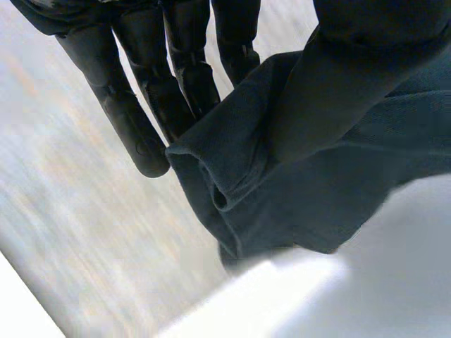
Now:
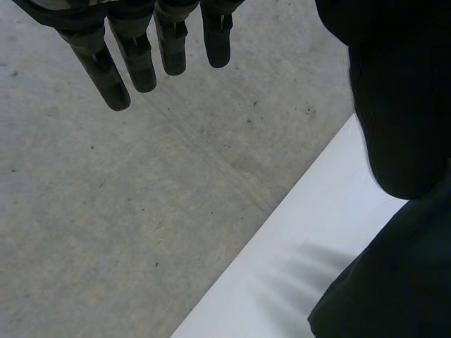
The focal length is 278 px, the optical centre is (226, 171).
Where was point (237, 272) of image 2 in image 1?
[286, 262]
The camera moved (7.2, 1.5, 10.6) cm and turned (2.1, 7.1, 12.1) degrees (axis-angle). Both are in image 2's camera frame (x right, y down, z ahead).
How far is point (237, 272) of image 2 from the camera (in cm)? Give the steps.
Match in image 1: (286, 262)
Lens distortion: small
Without the rotation = (286, 262) rotated by (-2.1, -7.1, -12.1) degrees = (270, 260)
Parallax in x = 270 - 237 = 33 px
Pixels from centre = 270 - 226 = 44 px
Depth = (focal length · move right - pixels from centre · move ahead) / parallax = (278 · 7.2 - 44 · 10.6) / 33 = (2001.6 - 466.4) / 33 = 1535.2 / 33 = 46.5 cm
